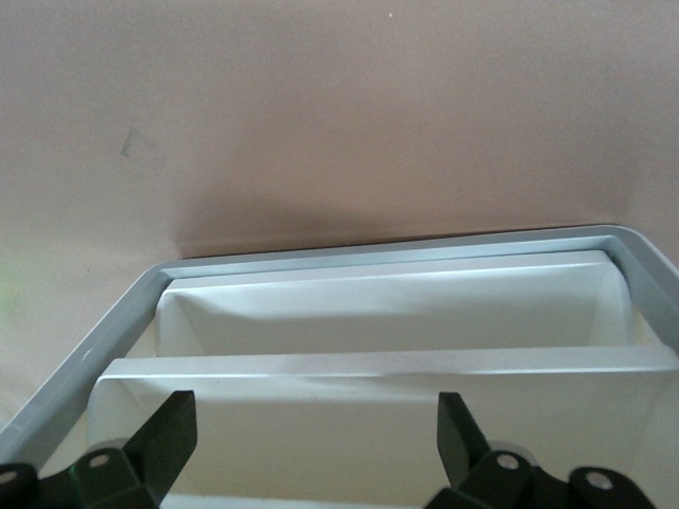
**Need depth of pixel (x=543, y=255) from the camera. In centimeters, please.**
21.7 cm

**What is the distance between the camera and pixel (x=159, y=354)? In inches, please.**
9.7 in

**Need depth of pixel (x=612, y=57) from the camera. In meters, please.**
0.174 m

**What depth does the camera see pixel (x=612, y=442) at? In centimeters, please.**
18.0 cm

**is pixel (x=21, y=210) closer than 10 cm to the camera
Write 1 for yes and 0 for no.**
0

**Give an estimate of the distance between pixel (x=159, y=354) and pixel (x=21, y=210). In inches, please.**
5.6 in

